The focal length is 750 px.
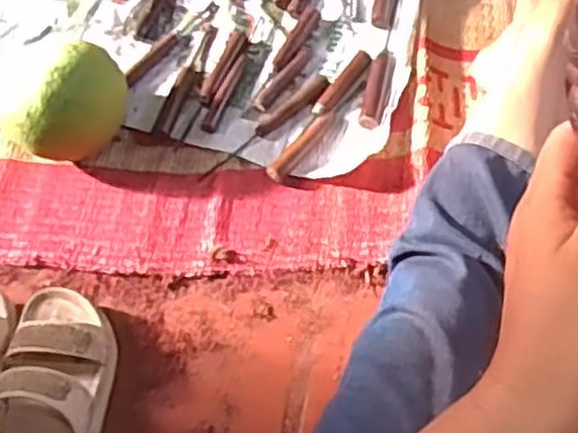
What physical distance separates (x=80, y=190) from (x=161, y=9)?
0.891 ft

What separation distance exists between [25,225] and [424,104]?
458mm

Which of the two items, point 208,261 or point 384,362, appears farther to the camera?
point 208,261

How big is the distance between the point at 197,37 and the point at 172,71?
0.191 feet

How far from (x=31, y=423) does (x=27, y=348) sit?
7.0 cm

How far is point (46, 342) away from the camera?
29.09 inches

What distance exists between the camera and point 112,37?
94.4 centimetres

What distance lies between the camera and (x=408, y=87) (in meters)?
0.85

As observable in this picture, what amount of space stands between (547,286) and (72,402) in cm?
51.3

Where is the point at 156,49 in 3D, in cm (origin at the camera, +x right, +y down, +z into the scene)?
(-16.4, -21.0, 93.2)

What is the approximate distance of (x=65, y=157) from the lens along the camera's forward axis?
33.07 inches

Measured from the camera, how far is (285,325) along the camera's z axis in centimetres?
75.7

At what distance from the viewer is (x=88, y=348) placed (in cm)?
73.5

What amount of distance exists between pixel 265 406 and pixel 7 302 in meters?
0.28

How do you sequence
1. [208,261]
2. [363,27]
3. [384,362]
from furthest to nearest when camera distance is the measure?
[363,27]
[208,261]
[384,362]

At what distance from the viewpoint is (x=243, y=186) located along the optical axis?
0.83m

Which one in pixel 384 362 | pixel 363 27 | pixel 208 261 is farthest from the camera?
pixel 363 27

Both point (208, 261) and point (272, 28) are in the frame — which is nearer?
point (208, 261)

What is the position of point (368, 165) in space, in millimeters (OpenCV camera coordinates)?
(88, -57, 818)

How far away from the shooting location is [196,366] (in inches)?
29.37

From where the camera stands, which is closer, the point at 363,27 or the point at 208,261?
the point at 208,261

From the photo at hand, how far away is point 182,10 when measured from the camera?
962 mm

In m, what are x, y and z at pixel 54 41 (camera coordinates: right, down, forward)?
(-0.298, -0.224, 0.960)
